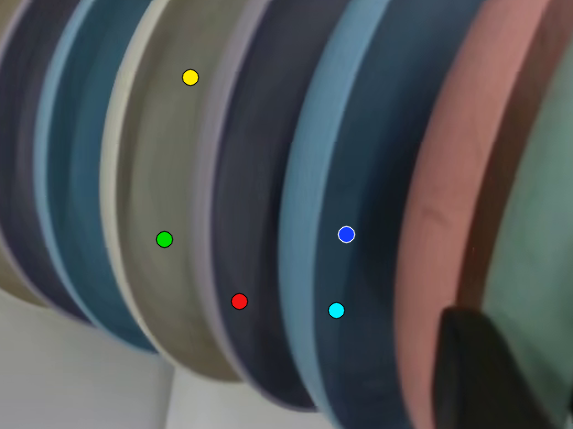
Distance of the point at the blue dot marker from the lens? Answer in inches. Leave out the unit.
7.1
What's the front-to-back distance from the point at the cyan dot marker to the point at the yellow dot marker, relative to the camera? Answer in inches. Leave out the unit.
1.2
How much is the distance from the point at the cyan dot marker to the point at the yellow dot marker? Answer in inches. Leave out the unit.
3.5
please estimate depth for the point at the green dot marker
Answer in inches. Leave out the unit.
8.8
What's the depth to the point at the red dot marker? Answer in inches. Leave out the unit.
8.1
